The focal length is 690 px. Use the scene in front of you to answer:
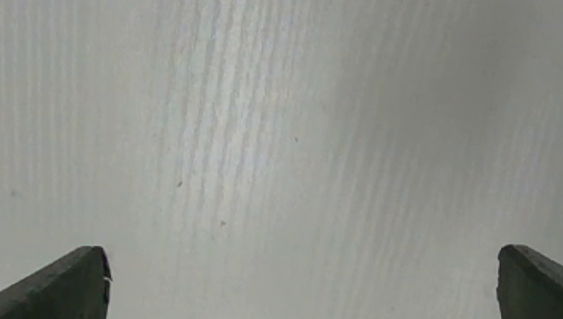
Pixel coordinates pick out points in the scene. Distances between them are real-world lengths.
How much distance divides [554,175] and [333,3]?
0.086 m

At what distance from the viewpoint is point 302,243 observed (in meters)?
0.239

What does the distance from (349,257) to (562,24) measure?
101 mm

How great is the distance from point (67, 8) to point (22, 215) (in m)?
0.084

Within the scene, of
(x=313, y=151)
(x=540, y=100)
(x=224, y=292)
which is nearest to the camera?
(x=540, y=100)

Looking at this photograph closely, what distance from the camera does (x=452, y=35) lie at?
20.4 centimetres

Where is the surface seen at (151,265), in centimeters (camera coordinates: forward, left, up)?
(26.0, 4.9, -4.0)

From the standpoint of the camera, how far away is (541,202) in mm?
211

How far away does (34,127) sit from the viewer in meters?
0.255

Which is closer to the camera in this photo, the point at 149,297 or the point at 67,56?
the point at 67,56

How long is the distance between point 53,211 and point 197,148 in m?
0.068

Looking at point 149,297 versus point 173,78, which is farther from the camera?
point 149,297

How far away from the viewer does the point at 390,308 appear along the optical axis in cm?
23.7

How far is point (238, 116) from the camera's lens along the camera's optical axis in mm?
231

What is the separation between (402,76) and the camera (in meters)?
0.212

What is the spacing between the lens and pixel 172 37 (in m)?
0.229

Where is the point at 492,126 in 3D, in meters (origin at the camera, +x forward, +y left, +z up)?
(0.208, -0.065, 0.010)

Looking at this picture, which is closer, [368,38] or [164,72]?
[368,38]

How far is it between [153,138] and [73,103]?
32 mm

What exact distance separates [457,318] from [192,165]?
0.347 feet

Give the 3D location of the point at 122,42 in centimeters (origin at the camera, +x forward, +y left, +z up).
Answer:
(23.4, 5.3, 3.9)

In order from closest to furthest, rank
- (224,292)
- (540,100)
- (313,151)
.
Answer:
(540,100) → (313,151) → (224,292)

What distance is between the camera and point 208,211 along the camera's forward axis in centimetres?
24.5
